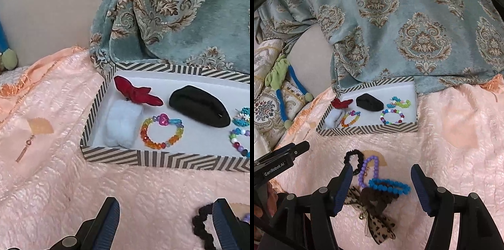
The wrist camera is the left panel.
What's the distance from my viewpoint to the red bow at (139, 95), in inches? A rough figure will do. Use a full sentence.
The range from the camera to the red bow at (139, 95) is 12 in.
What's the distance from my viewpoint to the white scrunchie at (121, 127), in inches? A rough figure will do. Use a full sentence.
The range from the camera to the white scrunchie at (121, 127) is 11 in.
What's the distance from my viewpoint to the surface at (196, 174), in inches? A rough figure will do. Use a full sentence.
The range from the camera to the surface at (196, 174) is 10 in.
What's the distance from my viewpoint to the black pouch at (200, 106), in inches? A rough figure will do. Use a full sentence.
The range from the camera to the black pouch at (200, 106) is 13 in.
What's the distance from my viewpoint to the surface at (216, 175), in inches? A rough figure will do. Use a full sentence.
The range from the camera to the surface at (216, 175) is 10 in.
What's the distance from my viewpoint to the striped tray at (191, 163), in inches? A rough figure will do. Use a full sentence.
The range from the camera to the striped tray at (191, 163) is 10 in.
